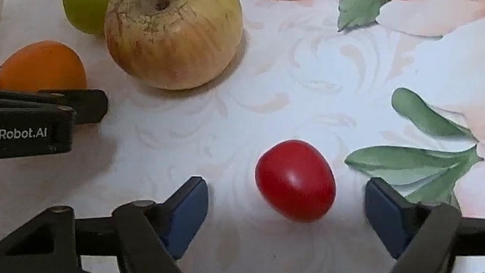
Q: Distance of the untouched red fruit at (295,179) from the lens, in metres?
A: about 0.152 metres
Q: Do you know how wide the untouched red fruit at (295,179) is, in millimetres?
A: about 36 millimetres
